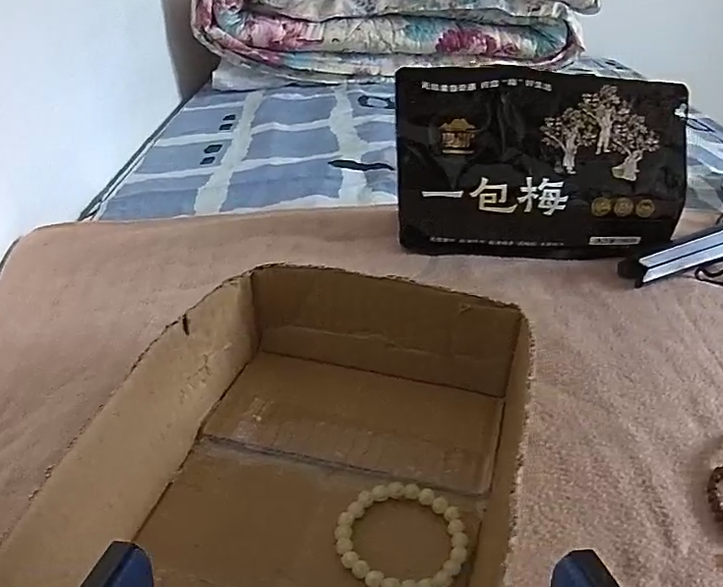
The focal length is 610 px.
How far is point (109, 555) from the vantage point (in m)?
0.095

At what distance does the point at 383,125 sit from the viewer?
0.813 metres

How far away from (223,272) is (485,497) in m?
0.279

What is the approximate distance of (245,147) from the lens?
79.0cm

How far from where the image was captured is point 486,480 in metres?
0.282

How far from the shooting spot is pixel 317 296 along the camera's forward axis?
0.349 meters

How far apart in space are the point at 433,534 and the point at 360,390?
0.348ft

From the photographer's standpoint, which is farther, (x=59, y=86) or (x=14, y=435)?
(x=59, y=86)

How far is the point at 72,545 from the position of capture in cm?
21.7

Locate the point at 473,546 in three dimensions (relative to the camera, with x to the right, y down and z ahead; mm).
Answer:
(51, 111, 251)

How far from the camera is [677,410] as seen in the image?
12.90 inches

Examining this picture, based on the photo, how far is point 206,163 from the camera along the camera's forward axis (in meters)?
0.748

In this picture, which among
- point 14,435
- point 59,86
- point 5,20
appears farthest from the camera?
point 59,86

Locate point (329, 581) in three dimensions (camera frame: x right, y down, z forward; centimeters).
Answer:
(-1.4, 12.1, 23.6)

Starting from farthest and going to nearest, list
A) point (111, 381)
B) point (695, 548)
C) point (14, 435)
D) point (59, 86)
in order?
point (59, 86), point (111, 381), point (14, 435), point (695, 548)

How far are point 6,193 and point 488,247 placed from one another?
0.431 meters

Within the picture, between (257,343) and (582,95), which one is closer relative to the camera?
(257,343)

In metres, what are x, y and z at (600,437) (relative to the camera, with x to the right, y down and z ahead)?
(0.133, 0.076, 0.312)

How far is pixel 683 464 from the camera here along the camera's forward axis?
290 millimetres

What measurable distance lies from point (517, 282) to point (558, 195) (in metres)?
0.077

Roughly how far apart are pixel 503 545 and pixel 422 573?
0.190 ft

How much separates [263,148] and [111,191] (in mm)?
201

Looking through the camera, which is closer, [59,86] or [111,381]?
[111,381]
